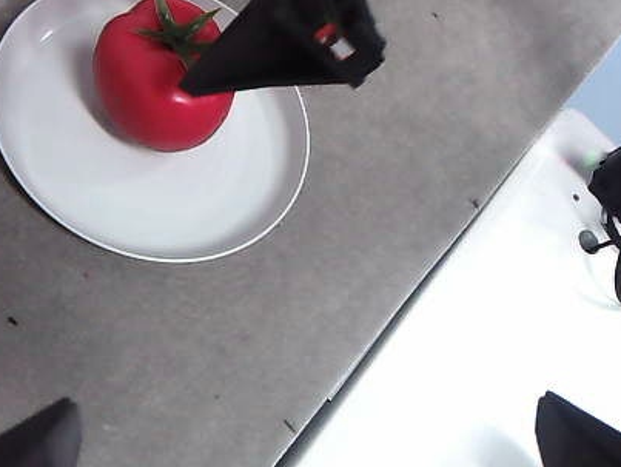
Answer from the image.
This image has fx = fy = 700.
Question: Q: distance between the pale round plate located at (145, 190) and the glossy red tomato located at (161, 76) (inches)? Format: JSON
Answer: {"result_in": 2.8}

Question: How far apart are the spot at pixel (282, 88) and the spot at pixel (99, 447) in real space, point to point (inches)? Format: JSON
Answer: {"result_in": 9.7}

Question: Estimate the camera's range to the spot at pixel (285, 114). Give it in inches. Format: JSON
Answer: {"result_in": 18.1}

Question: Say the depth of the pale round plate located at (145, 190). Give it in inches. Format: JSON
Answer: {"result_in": 16.0}

